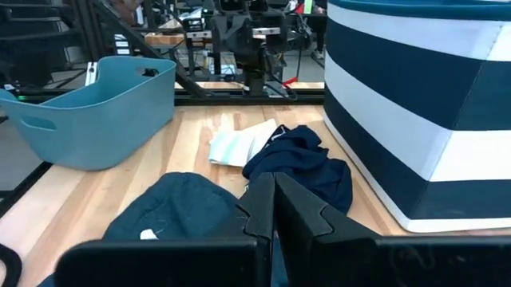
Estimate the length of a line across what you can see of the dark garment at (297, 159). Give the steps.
Real size ≈ 12.6 cm
Edges: (264, 148), (350, 178)
Size in pixels = √((350 − 264)² + (178 − 148)²) = 91 px
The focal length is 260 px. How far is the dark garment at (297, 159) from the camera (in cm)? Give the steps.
Distance = focal length × real size ÷ size in pixels = 260 × 12.6 ÷ 91 = 36.0 cm
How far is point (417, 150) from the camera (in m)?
0.28
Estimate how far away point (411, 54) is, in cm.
25.6
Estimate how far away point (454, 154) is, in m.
0.25
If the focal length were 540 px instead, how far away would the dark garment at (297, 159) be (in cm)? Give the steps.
Distance = focal length × real size ÷ size in pixels = 540 × 12.6 ÷ 91 = 74.8 cm
